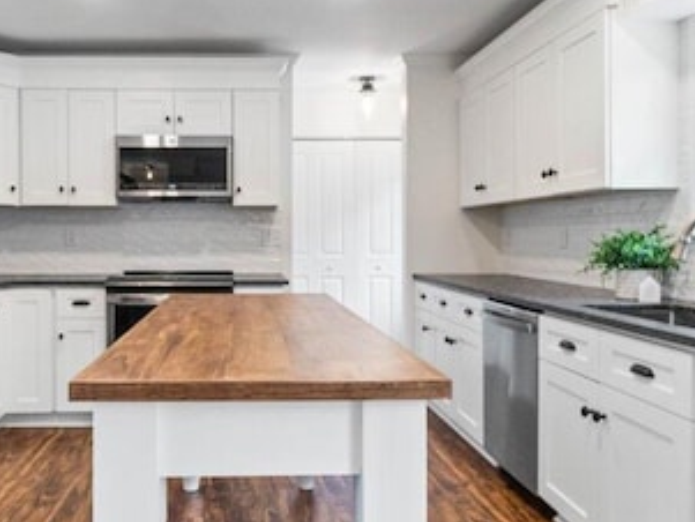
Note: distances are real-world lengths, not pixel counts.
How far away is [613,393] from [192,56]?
3.43 m

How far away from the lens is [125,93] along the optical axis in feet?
14.8

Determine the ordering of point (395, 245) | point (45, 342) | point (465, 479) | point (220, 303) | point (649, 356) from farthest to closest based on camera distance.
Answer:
point (395, 245) → point (45, 342) → point (465, 479) → point (220, 303) → point (649, 356)

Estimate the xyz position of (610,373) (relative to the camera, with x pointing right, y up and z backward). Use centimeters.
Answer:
(87, -37, -247)

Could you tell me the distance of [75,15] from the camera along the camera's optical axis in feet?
12.8

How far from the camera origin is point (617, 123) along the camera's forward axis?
3121 mm

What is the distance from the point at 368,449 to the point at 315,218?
5366mm

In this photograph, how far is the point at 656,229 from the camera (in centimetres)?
303

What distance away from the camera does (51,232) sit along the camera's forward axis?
480 cm

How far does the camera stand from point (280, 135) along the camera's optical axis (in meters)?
4.71

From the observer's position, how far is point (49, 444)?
12.9 ft

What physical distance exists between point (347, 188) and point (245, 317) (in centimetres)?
451

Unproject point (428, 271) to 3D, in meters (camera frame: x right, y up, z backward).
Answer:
(0.57, -0.07, -5.21)

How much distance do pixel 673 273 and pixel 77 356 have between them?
332 centimetres

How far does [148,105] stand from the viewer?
14.9 feet

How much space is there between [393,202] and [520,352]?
145 inches

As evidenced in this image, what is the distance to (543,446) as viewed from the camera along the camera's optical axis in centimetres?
304

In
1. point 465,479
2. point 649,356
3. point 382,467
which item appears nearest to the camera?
point 382,467

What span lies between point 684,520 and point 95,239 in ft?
13.1

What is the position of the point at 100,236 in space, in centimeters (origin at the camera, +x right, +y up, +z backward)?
(-179, 18, -484)

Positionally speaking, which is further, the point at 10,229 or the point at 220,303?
the point at 10,229

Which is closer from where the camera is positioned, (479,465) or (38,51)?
(479,465)

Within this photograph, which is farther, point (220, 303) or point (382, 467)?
point (220, 303)
